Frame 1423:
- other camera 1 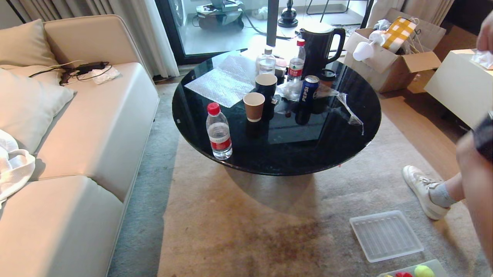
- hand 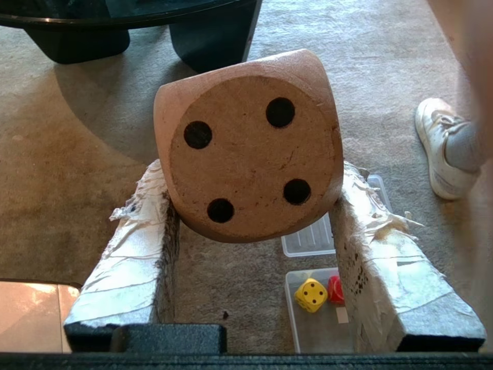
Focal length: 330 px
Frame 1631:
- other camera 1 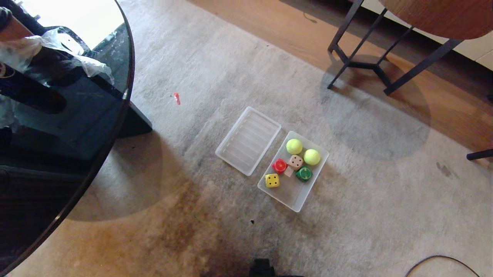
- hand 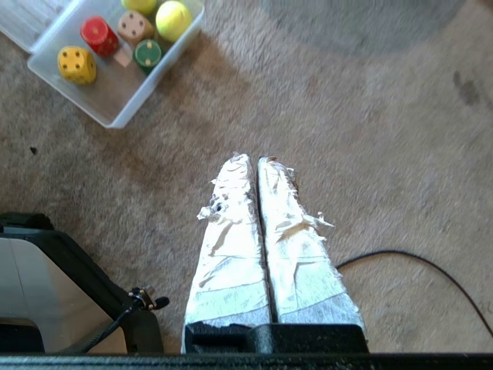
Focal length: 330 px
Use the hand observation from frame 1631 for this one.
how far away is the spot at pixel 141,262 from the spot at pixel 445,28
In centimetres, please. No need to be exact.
76 cm
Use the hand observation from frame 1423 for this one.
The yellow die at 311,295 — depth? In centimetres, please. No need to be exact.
68 cm
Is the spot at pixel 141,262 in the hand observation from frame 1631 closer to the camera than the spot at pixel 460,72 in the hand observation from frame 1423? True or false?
true
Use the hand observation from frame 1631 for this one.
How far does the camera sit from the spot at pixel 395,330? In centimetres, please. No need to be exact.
67 cm
